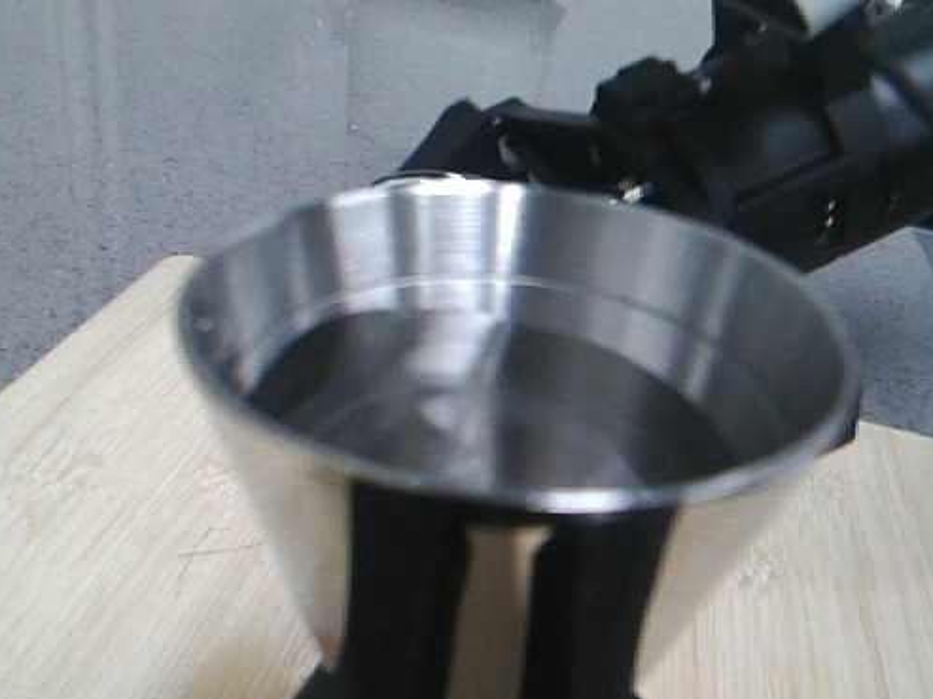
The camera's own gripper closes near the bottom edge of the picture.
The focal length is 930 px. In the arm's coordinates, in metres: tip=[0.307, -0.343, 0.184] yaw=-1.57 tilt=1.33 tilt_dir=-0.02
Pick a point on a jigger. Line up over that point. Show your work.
Jigger: pixel (513, 412)
Going straight down, the gripper lands at: (463, 682)
Error right in the image ≈ -0.001 m
Error up in the image ≈ -0.008 m (as if seen from straight overhead; perspective puts the point's pixel above the landing spot)
Image right, in the arm's axes = (cos(yaw), sin(yaw)) = (cos(-1.57), sin(-1.57)) = (0.001, -1.000)
Image up, in the arm's axes = (-sin(yaw), cos(yaw)) = (1.000, 0.001)
Move = error right × image right + error up × image up = -0.001 × (0.001, -1.000) + (-0.008) × (1.000, 0.001) = (-0.008, 0.001) m
Goal = tip + move = (0.307, -0.343) + (-0.008, 0.001) = (0.299, -0.342) m
Distance to move = √((-0.008)² + 0.001²) = 0.008 m
Lined up already (within 0.02 m)? 0.008 < 0.02, so yes
